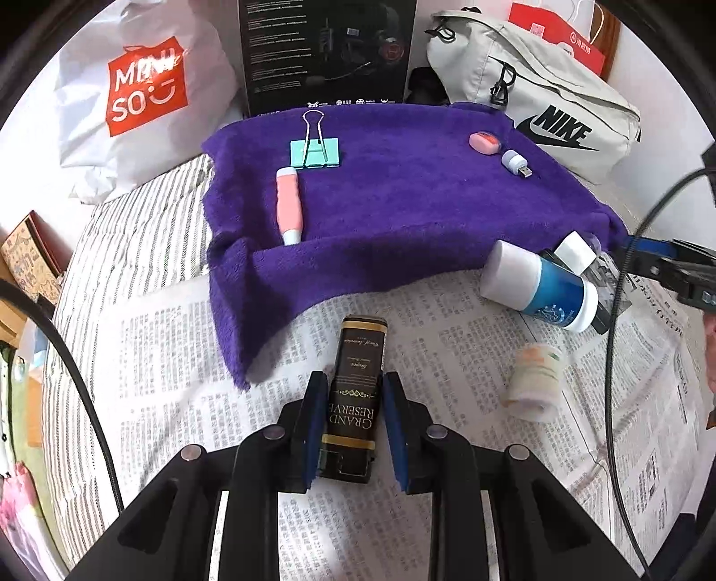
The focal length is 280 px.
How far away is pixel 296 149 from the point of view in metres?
0.203

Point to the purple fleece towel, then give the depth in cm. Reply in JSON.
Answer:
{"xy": [403, 201], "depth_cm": 19.0}

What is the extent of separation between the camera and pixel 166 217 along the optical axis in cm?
18.9

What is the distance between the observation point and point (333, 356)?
0.134 metres

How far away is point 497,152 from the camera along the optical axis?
25.6 cm

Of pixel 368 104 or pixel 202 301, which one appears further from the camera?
pixel 368 104

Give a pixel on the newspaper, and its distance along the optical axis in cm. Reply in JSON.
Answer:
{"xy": [161, 358], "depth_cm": 12.6}

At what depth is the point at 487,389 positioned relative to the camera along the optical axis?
12.6cm

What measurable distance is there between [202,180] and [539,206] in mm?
330

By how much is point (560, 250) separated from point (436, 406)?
0.157 meters

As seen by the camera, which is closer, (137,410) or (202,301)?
(137,410)

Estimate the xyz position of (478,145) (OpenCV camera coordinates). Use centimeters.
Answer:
(14.1, -18.6, 24.6)

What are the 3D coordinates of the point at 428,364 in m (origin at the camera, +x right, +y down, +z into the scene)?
(0.038, 0.027, 0.134)

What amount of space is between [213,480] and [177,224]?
0.201 metres

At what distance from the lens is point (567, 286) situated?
12.3 centimetres

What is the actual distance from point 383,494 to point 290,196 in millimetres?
184

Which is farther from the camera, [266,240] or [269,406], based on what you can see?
[266,240]

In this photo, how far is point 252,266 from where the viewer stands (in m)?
0.113

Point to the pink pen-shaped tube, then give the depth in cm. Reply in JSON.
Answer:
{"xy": [289, 206], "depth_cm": 16.8}

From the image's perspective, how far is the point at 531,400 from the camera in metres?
0.116
